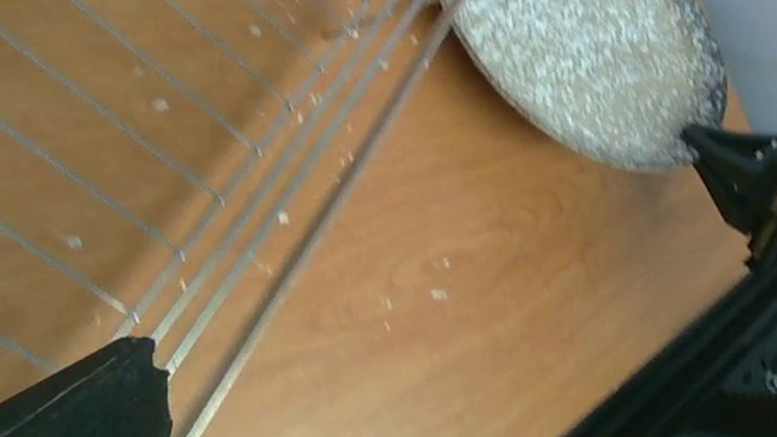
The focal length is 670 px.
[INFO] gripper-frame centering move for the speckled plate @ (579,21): right by 7.9 centimeters and down by 6.5 centimeters
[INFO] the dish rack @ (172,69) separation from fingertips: 28.0 centimeters
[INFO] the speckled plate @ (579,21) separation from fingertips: 44.7 centimeters
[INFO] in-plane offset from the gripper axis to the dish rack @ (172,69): left by 14.8 centimeters and down by 3.5 centimeters
